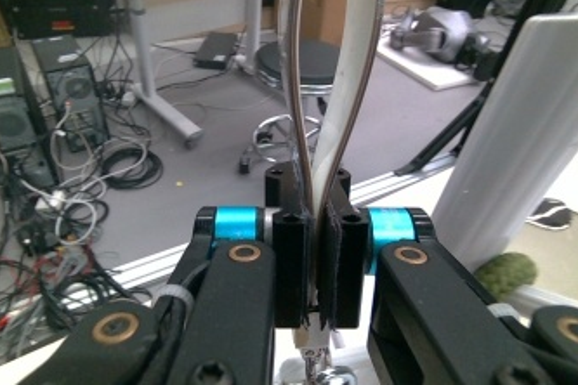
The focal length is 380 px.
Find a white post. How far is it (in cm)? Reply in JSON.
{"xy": [533, 134], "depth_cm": 7.5}
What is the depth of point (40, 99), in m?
1.431
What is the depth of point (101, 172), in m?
1.356
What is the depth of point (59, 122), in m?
1.232
